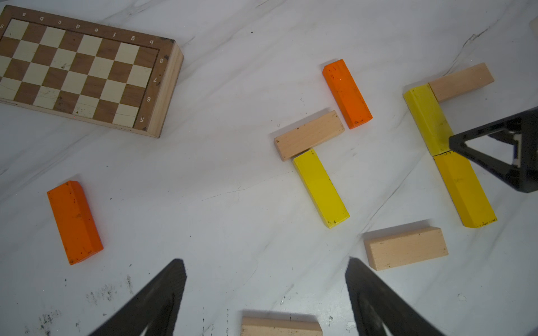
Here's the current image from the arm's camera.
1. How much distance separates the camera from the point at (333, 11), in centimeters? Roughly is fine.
29 cm
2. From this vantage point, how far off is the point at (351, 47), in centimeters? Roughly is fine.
28 cm
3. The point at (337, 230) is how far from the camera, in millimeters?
235 mm
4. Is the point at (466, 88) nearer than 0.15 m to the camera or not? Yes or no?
No
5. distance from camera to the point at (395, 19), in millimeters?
289 mm
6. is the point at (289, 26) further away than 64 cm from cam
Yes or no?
No
